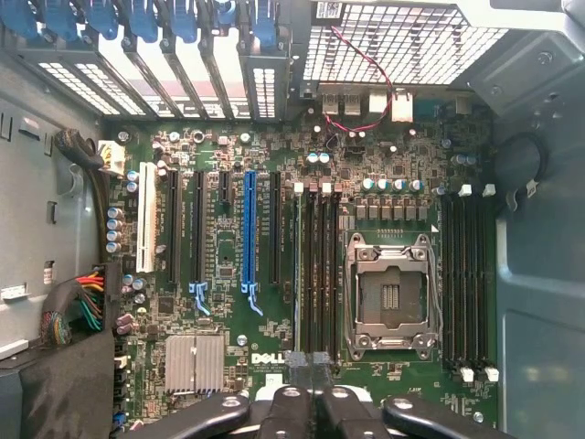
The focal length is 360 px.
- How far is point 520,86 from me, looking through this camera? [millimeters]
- 227 millimeters
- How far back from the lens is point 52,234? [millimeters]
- 235 millimeters
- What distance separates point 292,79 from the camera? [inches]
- 10.5 inches
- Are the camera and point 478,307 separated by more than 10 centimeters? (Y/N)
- Y
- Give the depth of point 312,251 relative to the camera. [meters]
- 0.297 meters
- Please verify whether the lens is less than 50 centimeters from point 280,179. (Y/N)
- Y
